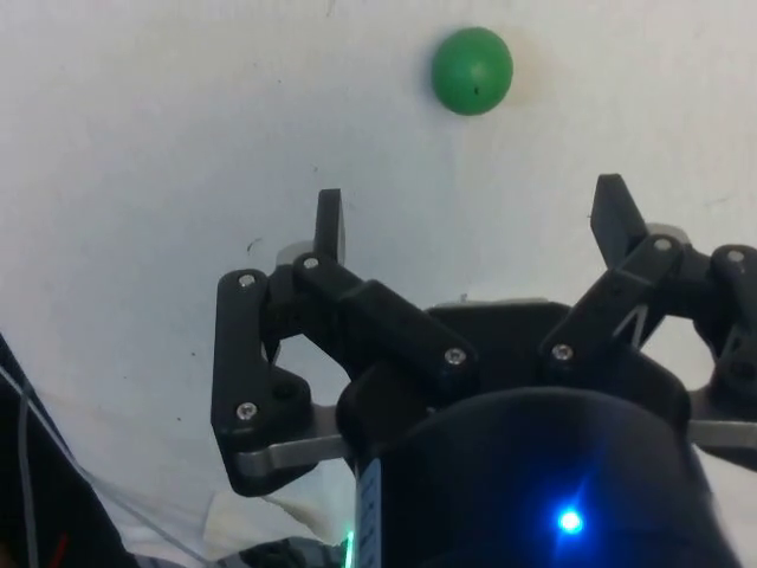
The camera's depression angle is 50 deg.
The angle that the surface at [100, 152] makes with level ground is 0 deg.
